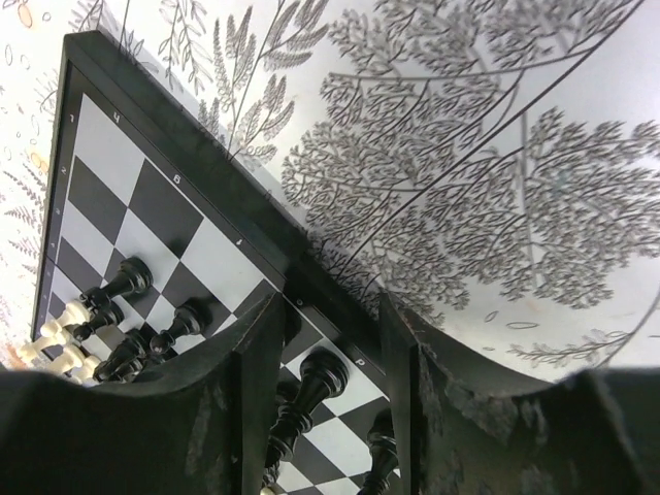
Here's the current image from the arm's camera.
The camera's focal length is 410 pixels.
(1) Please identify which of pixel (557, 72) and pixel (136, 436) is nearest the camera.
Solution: Pixel (136, 436)
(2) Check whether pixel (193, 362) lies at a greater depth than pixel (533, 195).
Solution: No
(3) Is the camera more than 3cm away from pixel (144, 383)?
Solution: Yes
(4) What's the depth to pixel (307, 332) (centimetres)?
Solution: 15.6cm
